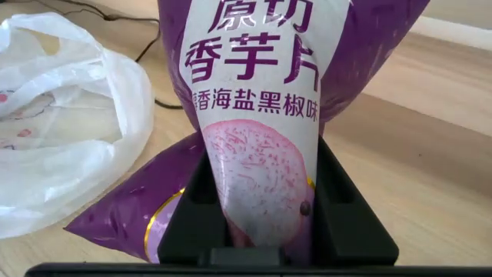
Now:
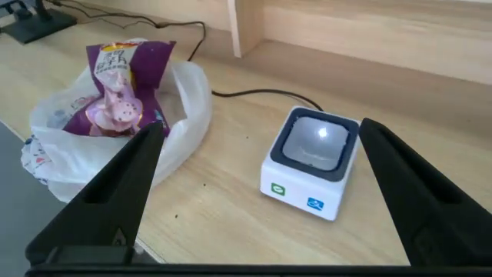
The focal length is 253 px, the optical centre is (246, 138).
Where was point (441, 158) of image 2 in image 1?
[400, 195]
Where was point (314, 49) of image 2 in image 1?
hidden
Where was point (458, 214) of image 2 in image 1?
on the gripper
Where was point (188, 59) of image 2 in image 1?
[136, 59]
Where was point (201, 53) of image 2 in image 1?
[153, 55]
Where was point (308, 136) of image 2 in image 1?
hidden
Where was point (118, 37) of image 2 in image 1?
hidden
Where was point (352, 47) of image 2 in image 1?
hidden
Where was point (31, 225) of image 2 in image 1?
out of view
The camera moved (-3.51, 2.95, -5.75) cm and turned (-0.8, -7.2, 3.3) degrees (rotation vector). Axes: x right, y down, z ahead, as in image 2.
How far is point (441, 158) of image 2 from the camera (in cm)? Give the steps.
In image 1: (400, 195)
Lens distortion: small
With the camera's turn undone = (400, 195) rotated by (0.8, 7.2, -3.3) degrees = (450, 186)
Shift in y = 186 - 158 = 28 px
Pixels from centre = 186 - 138 = 48 px
Depth = (focal length * move down - pixels from centre * move ahead) / shift = (253 * 2.95 - 48 * (-5.75)) / 28 = (746.35 - (-276)) / 28 = 1022.35 / 28 = 36.5 cm
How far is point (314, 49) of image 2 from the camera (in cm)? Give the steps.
In image 1: hidden, so can't triangulate
Estimated depth: about 57.8 cm
